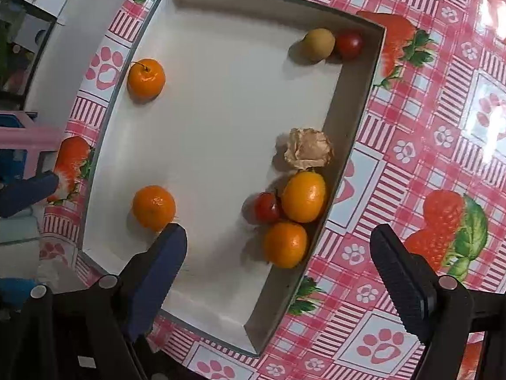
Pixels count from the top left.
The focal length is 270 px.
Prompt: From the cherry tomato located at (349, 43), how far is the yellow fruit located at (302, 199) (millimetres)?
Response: The 3D distance between the cherry tomato located at (349, 43) and the yellow fruit located at (302, 199) comes to 125mm.

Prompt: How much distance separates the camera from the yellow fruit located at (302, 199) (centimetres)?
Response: The camera is separated from the yellow fruit located at (302, 199) by 18.5cm.

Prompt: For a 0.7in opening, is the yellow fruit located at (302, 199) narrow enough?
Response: No.

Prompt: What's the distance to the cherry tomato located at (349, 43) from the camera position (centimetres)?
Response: Looking through the camera, the cherry tomato located at (349, 43) is about 19.6cm away.

